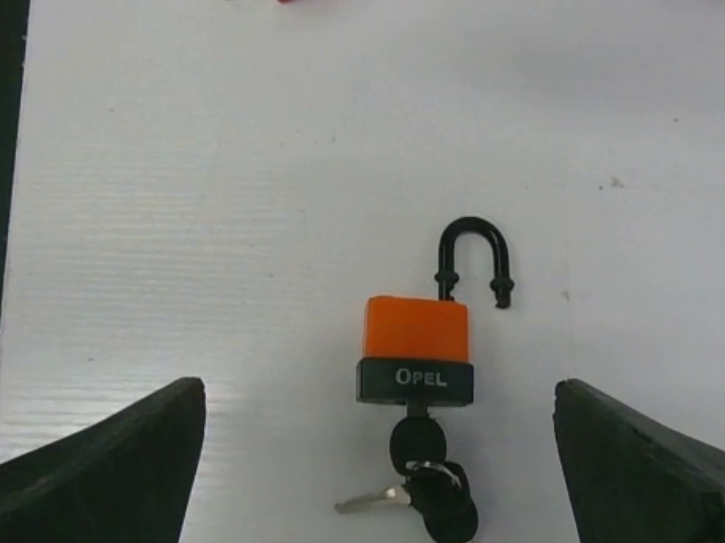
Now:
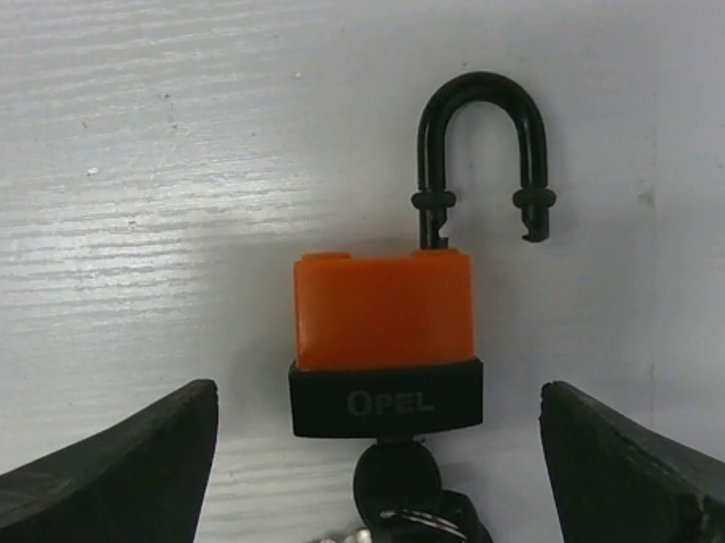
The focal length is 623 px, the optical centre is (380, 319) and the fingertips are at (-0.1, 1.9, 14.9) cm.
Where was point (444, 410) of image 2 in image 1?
[451, 388]
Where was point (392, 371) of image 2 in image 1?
[423, 359]
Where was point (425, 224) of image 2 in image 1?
[441, 288]
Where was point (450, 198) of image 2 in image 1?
[456, 277]
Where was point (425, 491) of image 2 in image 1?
[437, 453]
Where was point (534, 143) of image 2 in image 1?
[501, 254]
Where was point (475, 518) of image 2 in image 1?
[467, 485]
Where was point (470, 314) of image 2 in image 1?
[467, 337]
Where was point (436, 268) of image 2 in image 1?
[450, 308]
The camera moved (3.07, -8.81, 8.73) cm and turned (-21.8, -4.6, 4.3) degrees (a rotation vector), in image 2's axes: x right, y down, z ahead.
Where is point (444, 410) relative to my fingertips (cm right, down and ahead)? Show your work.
Match in image 1: (451, 388)
Lens distortion: small
Corrected for the turn = (451, 388) rotated by (21.8, 4.6, -4.3) degrees = (502, 138)
Shift in y = 138 - 410 = -272 px
Pixels from centre = 138 - 319 = -181 px
Depth = (focal length * move down - pixels from centre * move ahead) / shift = (623 * (-8.81) - (-181) * 8.73) / (-272) = (-5488.63 - (-1580.13)) / (-272) = -3908.5 / (-272) = 14.4 cm
Right of the camera = (x - centre x) * depth / focal length = (444 - 380) * 14.4 / 623 = 1.5 cm
Down from the camera = (y - centre y) * depth / focal length = (410 - 319) * 14.4 / 623 = 2.1 cm
From the fingertips = (right, down, depth) - fingertips = (1.5, 2.1, 14.4) - (-0.1, 1.9, 14.9) = (1.6, 0.2, -0.5) cm
Between the fingers? yes
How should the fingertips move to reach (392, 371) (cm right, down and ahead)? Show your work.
Match in image 1: (423, 359)
Lens distortion: small
Corrected for the turn = (423, 359) rotated by (21.8, 4.6, -4.3) degrees = (471, 109)
Shift in y = 109 - 371 = -262 px
Pixels from centre = 109 - 319 = -210 px
Depth = (focal length * move down - pixels from centre * move ahead) / shift = (623 * (-8.81) - (-210) * 8.73) / (-262) = (-5488.63 - (-1833.3)) / (-262) = -3655.33 / (-262) = 14.0 cm
Right of the camera = (x - centre x) * depth / focal length = (392 - 380) * 14.0 / 623 = 0.3 cm
Down from the camera = (y - centre y) * depth / focal length = (371 - 319) * 14.0 / 623 = 1.2 cm
From the fingertips = (right, down, depth) - fingertips = (0.3, 1.2, 14.0) - (-0.1, 1.9, 14.9) = (0.4, -0.7, -0.9) cm
Between the fingers? maybe
